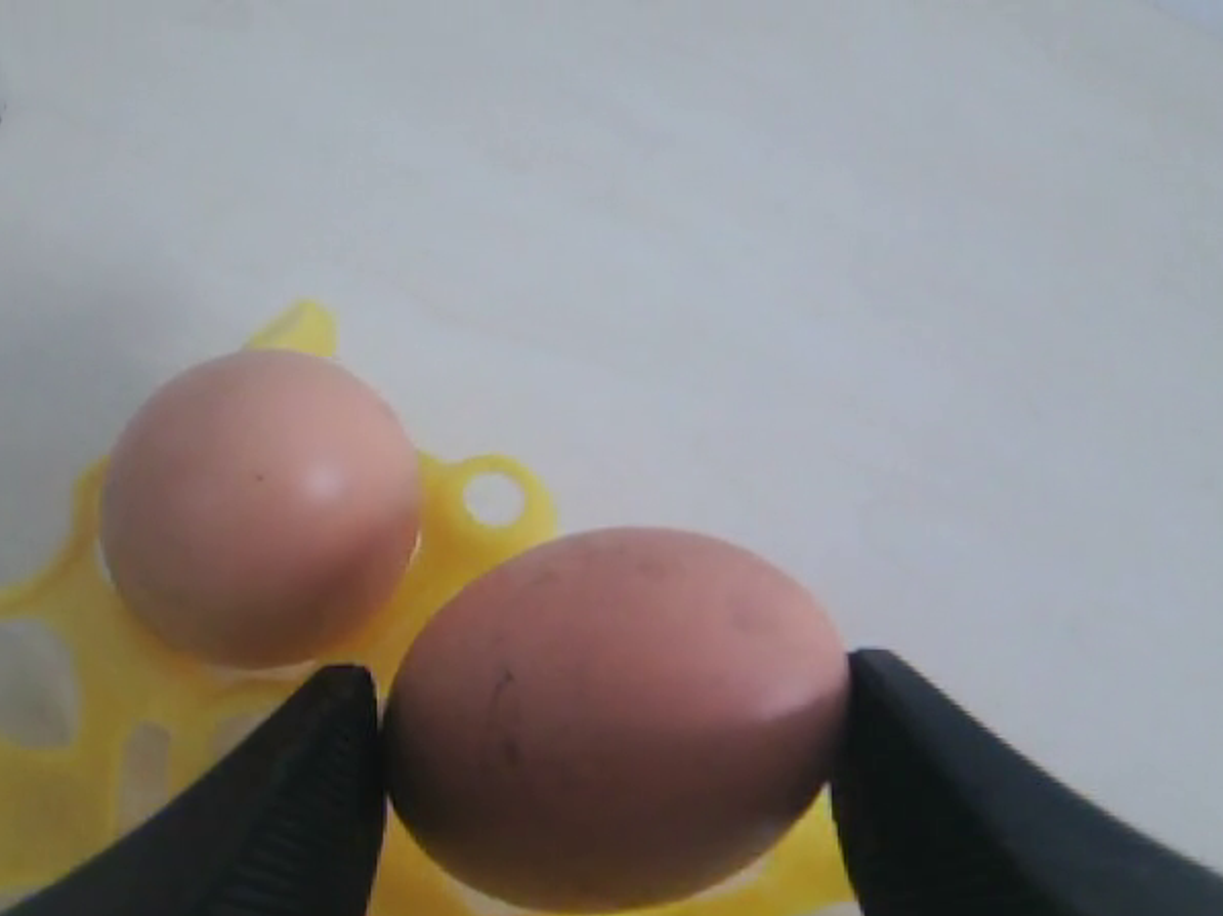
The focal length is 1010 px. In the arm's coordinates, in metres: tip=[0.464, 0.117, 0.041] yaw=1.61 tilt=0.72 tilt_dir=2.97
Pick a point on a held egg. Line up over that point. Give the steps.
Held egg: pixel (617, 708)
Going straight down, the gripper lands at: (604, 736)
Error right in the picture ≈ -0.003 m
Error up in the picture ≈ 0.001 m
Picture right, in the arm's axes = (cos(yaw), sin(yaw)) = (cos(1.61), sin(1.61)) = (-0.039, 0.999)
Picture up, in the arm's axes = (-sin(yaw), cos(yaw)) = (-0.999, -0.039)
Move = error right × picture right + error up × picture up = -0.003 × (-0.039, 0.999) + 0.001 × (-0.999, -0.039) = (-0.001, -0.003) m
Target = tip + move = (0.464, 0.117) + (-0.001, -0.003) = (0.463, 0.114) m
Length of the move = √((-0.001)² + (-0.003)²) = 0.003 m
Lined up to begin with (within 0.02 m)? 0.003 < 0.02, so yes
